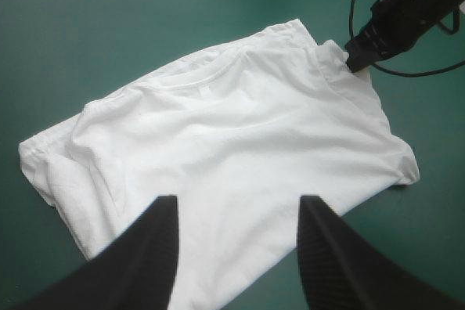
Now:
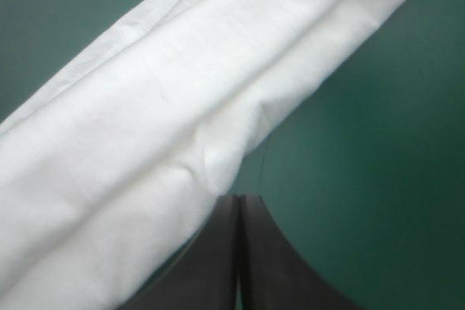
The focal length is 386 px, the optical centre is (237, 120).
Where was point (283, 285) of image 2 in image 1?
on the gripper
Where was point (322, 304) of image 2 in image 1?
on the gripper
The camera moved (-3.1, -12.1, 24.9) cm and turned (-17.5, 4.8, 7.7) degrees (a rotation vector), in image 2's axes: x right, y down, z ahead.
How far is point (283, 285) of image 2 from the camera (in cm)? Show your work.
Match in image 1: it moves with the camera, so can't triangulate
Estimated depth ≈ 7.1 cm
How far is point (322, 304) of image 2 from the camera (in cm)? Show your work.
Match in image 1: it moves with the camera, so can't triangulate
Estimated depth ≈ 6.4 cm
